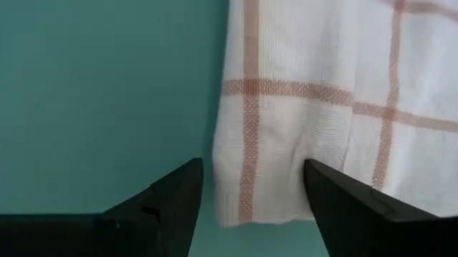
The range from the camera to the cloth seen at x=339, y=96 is 10.8cm.
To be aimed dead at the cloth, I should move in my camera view up.
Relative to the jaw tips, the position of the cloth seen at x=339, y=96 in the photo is higher.
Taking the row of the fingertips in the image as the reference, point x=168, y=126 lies above it.
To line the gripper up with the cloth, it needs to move 4.0cm to the right.
